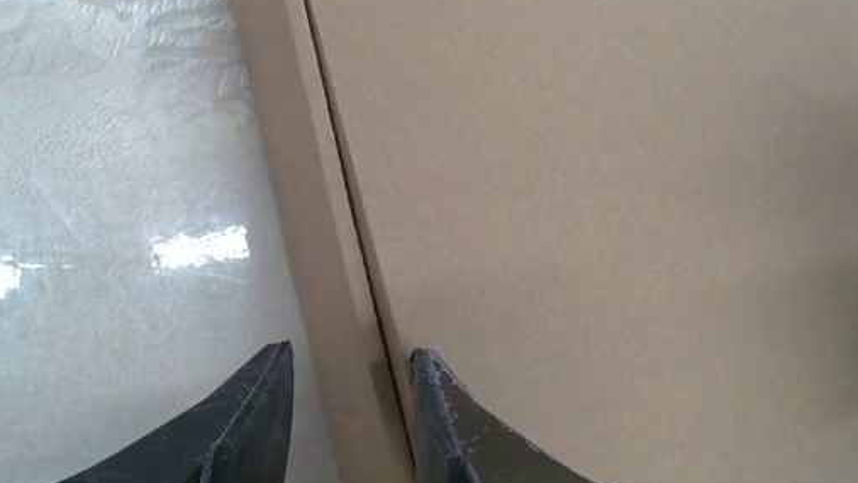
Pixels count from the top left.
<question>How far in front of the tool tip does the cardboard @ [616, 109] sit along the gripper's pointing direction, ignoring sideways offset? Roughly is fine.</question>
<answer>Along the tool axis, the cardboard @ [616, 109] sits beyond the tool tip by 76 millimeters.</answer>
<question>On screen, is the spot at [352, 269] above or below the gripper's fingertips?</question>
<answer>The spot at [352, 269] appears above the gripper's fingertips in the photo.</answer>
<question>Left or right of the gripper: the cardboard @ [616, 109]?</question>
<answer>To line up with the cardboard @ [616, 109], the gripper must shift right.</answer>
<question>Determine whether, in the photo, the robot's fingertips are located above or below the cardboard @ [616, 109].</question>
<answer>In the photo, the robot's fingertips are below the cardboard @ [616, 109].</answer>
